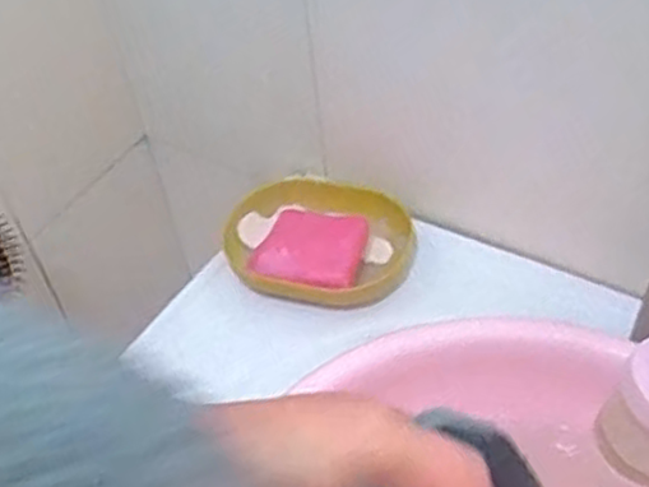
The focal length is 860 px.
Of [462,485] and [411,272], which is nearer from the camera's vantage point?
[462,485]

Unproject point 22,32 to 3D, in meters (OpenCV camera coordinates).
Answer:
(-0.242, -0.169, 0.687)

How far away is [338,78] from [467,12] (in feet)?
0.329

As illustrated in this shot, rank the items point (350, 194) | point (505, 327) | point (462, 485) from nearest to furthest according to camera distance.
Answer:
point (462, 485) → point (505, 327) → point (350, 194)

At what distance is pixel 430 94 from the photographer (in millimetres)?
624

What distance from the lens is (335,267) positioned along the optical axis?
57.8 centimetres

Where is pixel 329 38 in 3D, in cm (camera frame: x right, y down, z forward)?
(0.4, -14.2, 59.5)

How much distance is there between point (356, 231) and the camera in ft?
1.975

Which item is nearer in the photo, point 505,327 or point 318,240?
point 505,327

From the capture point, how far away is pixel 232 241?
637 mm

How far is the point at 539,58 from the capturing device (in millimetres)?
598

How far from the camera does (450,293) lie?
0.622 metres

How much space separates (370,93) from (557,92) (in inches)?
5.23

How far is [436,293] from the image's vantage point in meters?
0.624

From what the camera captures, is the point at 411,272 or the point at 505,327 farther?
the point at 411,272

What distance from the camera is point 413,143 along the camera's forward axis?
2.118ft

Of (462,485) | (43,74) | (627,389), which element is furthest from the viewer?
(43,74)

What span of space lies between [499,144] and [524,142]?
0.060 ft

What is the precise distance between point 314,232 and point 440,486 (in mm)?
382

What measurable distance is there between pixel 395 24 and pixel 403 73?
3.8cm

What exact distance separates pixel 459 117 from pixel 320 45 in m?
0.117

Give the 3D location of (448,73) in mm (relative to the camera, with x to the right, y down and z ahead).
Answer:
(88, -121, 612)

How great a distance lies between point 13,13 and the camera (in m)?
0.673
